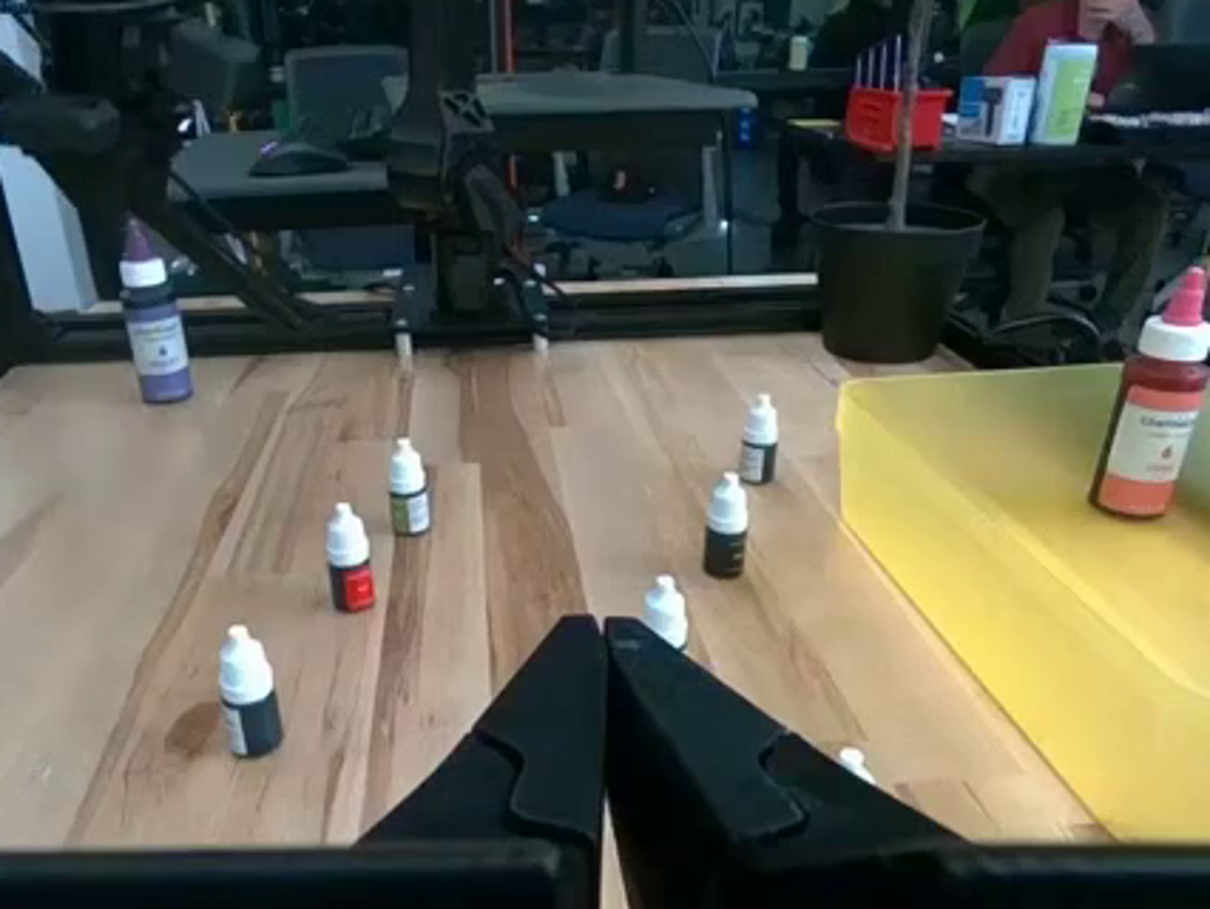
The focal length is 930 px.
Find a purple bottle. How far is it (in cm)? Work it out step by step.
Location: (154, 322)
Edge pixels: (135, 219), (168, 400)
Span in pixels = √((168 − 135)² + (400 − 219)²) = 184 px
Physical span ≈ 12.3 cm
Distance = focal length × physical span / span in pixels = 930 × 12.3 / 184 = 62.2 cm
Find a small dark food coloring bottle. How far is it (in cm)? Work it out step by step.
Location: (350, 558)
Edge pixels: (342, 503), (356, 613)
Span in pixels = √((356 − 342)² + (613 − 503)²) = 111 px
Physical span ≈ 4.9 cm
Distance = focal length × physical span / span in pixels = 930 × 4.9 / 111 = 41.1 cm
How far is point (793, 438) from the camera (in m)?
0.556
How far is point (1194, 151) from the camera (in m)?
2.089
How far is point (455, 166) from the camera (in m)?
0.676
